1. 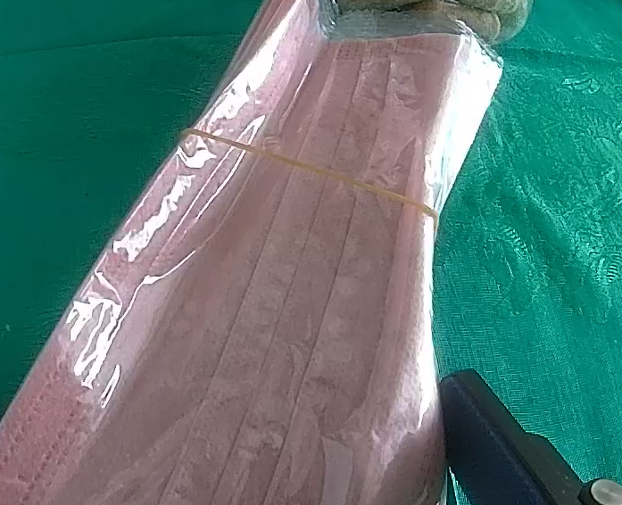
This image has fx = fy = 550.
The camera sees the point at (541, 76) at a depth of 20.4 centimetres.
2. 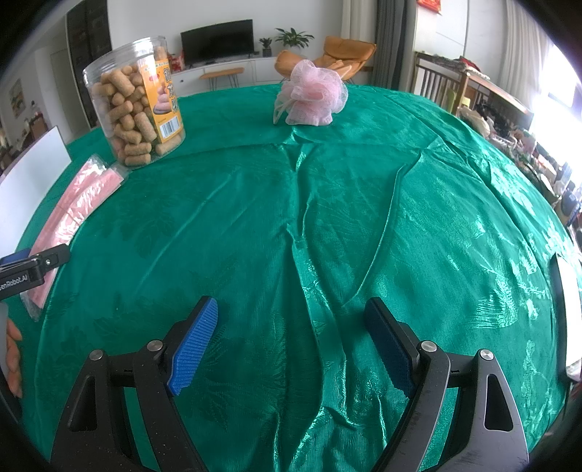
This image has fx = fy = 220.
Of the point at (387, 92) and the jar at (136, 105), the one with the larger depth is the point at (387, 92).
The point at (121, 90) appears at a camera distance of 14.6 centimetres.
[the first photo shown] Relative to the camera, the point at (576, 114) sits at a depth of 19.4 centimetres.
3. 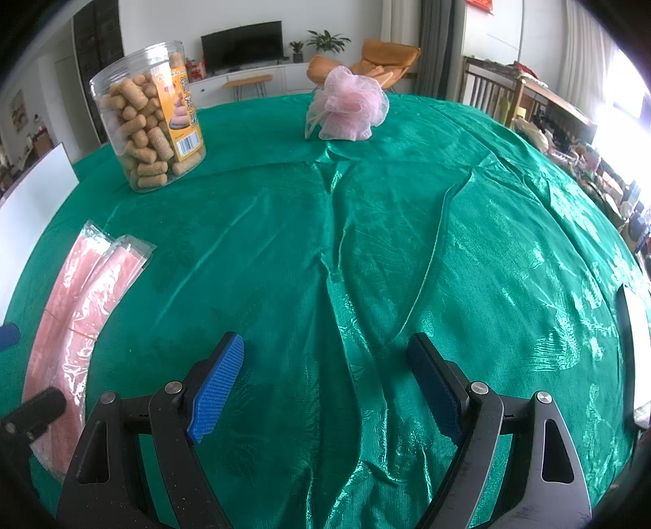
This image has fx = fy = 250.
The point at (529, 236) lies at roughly 16.0 centimetres from the camera.
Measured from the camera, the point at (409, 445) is 8.2 centimetres away.
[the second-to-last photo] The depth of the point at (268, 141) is 23.5 centimetres.
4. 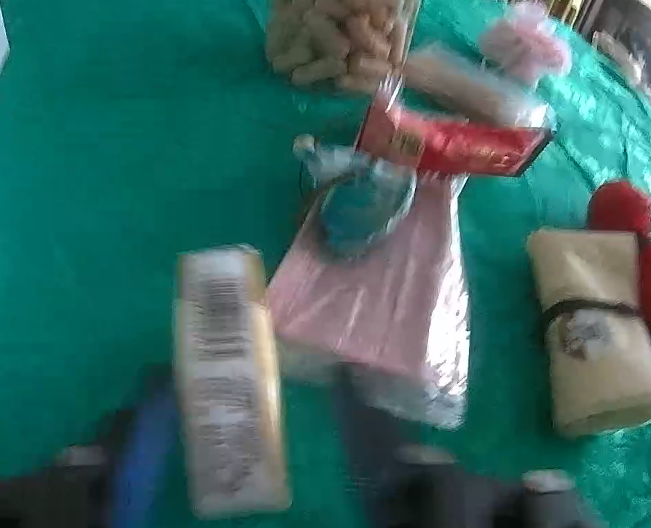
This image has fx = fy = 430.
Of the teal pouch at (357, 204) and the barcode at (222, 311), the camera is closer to the barcode.
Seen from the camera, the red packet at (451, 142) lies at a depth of 21.4 centimetres.
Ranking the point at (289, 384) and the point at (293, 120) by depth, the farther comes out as the point at (293, 120).
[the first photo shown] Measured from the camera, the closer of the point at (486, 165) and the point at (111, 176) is the point at (111, 176).
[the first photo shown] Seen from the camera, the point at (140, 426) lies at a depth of 10.0 centimetres.
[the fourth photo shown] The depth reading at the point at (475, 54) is 42.2 centimetres.
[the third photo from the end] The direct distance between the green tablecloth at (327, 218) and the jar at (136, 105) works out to 23.3 centimetres.
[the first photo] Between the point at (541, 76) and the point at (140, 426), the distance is 19.5 centimetres.
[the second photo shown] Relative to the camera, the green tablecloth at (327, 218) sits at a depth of 15.6 centimetres.
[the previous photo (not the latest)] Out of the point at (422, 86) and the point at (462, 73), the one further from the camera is the point at (422, 86).
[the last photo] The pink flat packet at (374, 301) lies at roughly 18.5 centimetres from the camera.
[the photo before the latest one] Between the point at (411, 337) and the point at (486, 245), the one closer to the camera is the point at (411, 337).
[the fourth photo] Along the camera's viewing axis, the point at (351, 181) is 18.8 centimetres out.
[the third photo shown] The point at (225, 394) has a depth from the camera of 8.3 centimetres.
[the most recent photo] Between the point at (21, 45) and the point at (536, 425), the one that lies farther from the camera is the point at (21, 45).
